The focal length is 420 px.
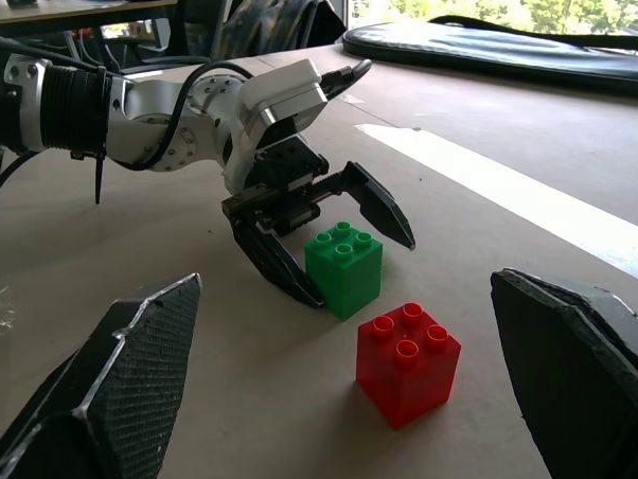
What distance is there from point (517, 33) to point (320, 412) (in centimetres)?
75.2

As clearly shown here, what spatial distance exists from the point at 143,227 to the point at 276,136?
0.442 feet

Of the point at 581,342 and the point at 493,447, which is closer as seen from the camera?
the point at 581,342

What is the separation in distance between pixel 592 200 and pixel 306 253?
24.5cm

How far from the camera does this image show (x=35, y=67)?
0.26m

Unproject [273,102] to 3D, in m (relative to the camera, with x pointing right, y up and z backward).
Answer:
(-0.024, 0.073, -0.220)

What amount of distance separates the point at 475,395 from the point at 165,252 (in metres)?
0.21

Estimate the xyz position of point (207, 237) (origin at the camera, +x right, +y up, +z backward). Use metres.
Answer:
(-0.081, 0.001, -0.298)

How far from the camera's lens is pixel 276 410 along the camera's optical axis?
0.616 ft

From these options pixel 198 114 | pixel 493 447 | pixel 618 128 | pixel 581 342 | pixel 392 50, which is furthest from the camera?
pixel 392 50

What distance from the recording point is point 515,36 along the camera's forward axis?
69.8 centimetres

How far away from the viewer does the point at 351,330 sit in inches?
8.94

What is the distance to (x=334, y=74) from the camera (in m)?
0.25

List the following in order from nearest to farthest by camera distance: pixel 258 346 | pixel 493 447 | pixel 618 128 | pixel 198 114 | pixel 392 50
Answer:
1. pixel 493 447
2. pixel 258 346
3. pixel 198 114
4. pixel 618 128
5. pixel 392 50

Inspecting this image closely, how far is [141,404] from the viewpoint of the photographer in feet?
0.23

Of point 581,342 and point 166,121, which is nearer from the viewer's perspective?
point 581,342

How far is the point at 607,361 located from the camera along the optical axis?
0.06 m

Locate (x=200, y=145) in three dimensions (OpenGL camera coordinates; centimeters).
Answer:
(-8.9, 7.0, -30.9)

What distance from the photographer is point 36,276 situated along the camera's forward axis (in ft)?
0.88

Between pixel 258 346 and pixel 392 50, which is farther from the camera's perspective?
pixel 392 50

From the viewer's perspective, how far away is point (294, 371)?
0.21m

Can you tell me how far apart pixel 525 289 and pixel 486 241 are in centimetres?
21.4

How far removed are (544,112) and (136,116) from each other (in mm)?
451
